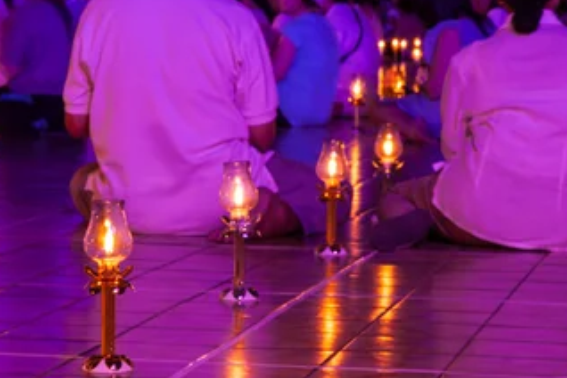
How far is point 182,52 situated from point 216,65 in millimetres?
123

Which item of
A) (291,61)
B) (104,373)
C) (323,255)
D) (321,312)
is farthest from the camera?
(291,61)

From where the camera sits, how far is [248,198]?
7.40 m

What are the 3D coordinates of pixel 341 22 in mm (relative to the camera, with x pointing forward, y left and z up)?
(18538, -397, 1143)

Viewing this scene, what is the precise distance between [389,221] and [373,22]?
1368 centimetres

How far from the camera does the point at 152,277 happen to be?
8199mm

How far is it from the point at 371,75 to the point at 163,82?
977cm

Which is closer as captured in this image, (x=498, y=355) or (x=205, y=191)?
(x=498, y=355)

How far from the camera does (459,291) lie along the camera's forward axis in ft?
25.9

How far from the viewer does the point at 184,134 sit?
30.1 ft

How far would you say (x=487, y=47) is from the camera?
8.98 meters

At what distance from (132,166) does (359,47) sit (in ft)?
32.1

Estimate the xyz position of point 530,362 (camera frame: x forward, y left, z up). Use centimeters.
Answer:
(646, -59, -42)

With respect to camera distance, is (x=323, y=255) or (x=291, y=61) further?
(x=291, y=61)

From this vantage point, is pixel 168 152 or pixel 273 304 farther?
pixel 168 152

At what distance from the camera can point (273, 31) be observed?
1625 centimetres

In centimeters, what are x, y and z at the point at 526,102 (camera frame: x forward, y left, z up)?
(884, -79, 28)

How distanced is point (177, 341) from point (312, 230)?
2774 millimetres

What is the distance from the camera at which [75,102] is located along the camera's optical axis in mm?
9295

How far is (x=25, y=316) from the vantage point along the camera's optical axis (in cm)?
732

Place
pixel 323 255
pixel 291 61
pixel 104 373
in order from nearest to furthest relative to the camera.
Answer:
pixel 104 373 → pixel 323 255 → pixel 291 61

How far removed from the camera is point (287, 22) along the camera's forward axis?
53.5 ft

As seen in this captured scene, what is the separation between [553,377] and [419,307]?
133 cm
